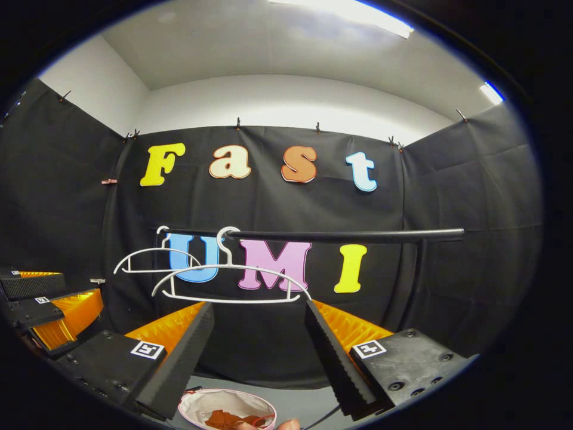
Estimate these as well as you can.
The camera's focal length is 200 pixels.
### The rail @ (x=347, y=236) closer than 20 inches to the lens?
Yes.

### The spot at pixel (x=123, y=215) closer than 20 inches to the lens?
No.

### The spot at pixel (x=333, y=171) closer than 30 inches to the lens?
No.

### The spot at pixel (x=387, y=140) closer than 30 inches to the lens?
No.

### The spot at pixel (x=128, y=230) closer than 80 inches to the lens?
Yes.

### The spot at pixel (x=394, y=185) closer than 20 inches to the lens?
No.

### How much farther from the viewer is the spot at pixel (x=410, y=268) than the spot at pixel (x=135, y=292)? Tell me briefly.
Just about 7.0 inches.

